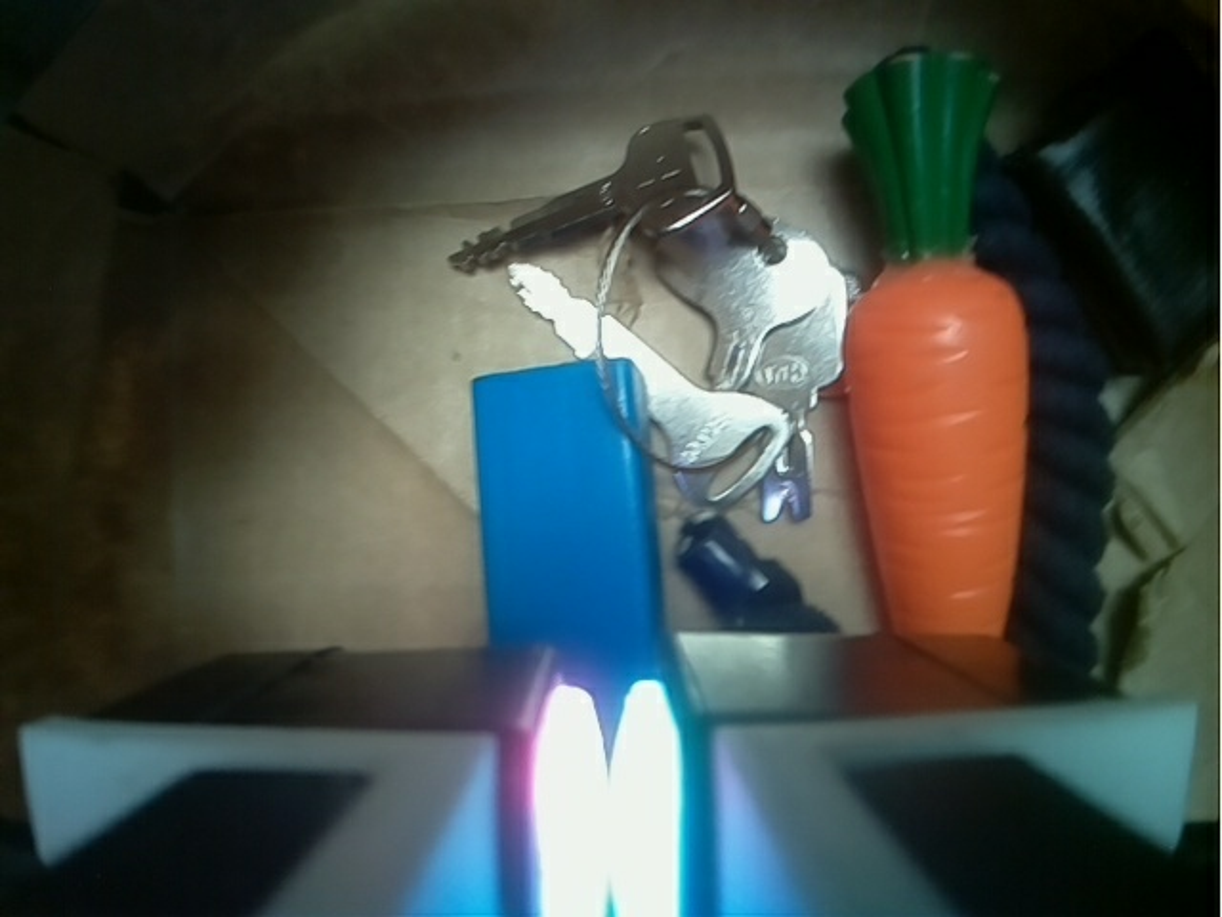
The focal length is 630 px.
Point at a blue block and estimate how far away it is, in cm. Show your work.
Location: (566, 482)
Edge pixels: (484, 537), (655, 524)
Apparent span = √((655 − 484)² + (537 − 524)²) = 171 px
Physical span ≈ 3.2 cm
Distance = focal length × physical span / apparent span = 630 × 3.2 / 171 = 11.8 cm
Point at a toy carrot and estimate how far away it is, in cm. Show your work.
Location: (936, 339)
Edge pixels: (846, 344), (1026, 343)
Apparent span = √((1026 − 846)² + (344 − 343)²) = 180 px
Physical span ≈ 2.7 cm
Distance = focal length × physical span / apparent span = 630 × 2.7 / 180 = 9.4 cm
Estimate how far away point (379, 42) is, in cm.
11.2
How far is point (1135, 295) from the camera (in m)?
0.098
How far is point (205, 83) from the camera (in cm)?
9.9
